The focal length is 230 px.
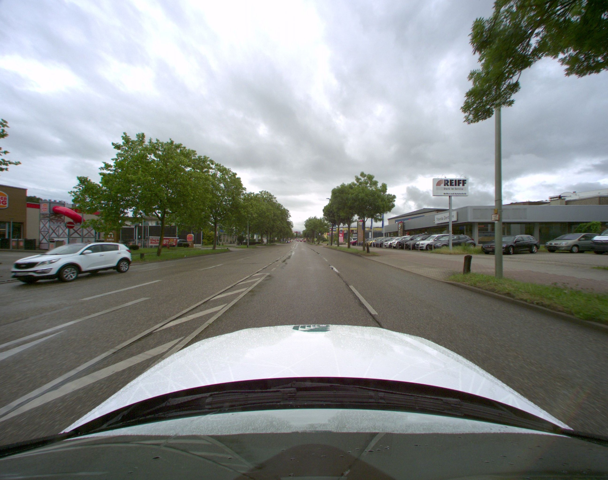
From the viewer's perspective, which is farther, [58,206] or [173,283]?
[58,206]

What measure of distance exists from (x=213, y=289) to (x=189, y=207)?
655 inches

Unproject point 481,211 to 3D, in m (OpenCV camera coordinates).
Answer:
(16.91, -2.64, 22.14)

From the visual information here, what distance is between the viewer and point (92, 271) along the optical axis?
1048 cm

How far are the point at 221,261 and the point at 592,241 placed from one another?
26734 mm

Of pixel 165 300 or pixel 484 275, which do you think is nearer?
pixel 165 300

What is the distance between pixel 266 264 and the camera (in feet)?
48.1

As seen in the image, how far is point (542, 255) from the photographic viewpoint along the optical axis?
14866mm

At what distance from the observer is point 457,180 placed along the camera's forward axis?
19.0m

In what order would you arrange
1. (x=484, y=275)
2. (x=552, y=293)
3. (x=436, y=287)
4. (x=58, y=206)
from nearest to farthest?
(x=552, y=293), (x=436, y=287), (x=484, y=275), (x=58, y=206)

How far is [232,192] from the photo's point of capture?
32.5 meters

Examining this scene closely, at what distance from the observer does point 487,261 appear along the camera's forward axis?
1228 cm

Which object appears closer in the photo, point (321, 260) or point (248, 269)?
point (248, 269)

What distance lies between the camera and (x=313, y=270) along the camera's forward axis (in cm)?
1110

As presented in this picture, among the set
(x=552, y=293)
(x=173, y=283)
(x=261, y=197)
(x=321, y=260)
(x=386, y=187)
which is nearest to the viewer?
(x=552, y=293)

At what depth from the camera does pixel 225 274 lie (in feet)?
33.5

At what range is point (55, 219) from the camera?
2371 cm

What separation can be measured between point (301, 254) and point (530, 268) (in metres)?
16.9

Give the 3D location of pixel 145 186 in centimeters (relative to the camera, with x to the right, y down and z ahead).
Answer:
(-1220, -386, 1702)

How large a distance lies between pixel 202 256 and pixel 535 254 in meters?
27.5

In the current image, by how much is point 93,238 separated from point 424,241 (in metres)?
35.7

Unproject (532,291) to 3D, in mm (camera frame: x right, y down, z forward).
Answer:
(5169, 1201, 5255)

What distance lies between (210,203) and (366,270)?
25314 mm
